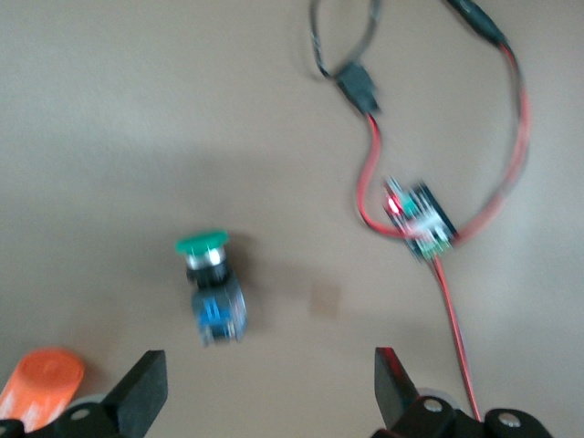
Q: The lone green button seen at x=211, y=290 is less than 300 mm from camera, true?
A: yes
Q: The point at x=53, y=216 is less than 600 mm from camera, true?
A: yes
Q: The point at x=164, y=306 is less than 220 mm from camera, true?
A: no
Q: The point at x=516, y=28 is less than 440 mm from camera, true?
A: yes
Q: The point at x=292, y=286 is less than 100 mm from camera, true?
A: no
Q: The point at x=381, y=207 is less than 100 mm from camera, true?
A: no
